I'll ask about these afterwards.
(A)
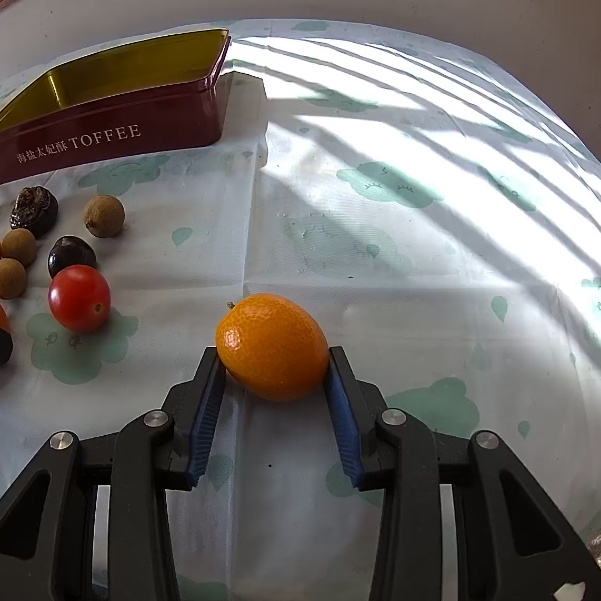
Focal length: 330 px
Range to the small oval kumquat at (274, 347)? 10.2 cm.
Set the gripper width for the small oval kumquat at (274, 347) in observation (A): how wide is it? 3.4 cm.
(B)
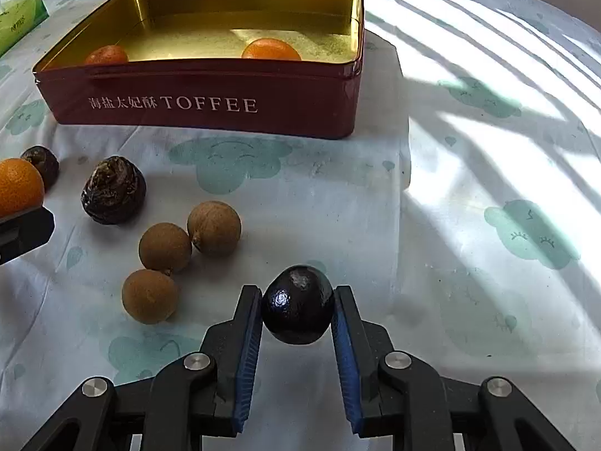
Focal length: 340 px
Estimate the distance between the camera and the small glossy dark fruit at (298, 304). 10.6 cm.
